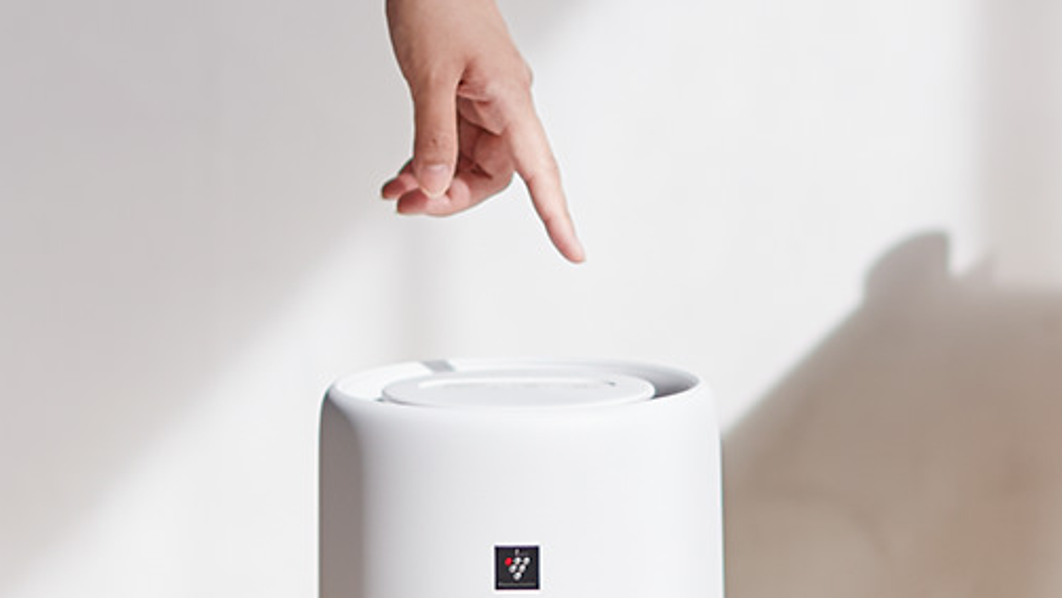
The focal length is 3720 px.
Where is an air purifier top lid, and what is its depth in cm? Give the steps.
Location: (520, 387)
Endpoints: (381, 394), (655, 387)
Apparent size = √((655 − 381)² + (394 − 387)²) = 274 px
Physical size ≈ 12.9 cm
Distance from the camera = focal length × physical size ÷ apparent size = 3720 × 12.9 ÷ 274 = 175.1 cm
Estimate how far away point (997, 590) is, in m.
2.213
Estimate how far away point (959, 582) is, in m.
2.214
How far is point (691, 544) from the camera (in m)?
1.699
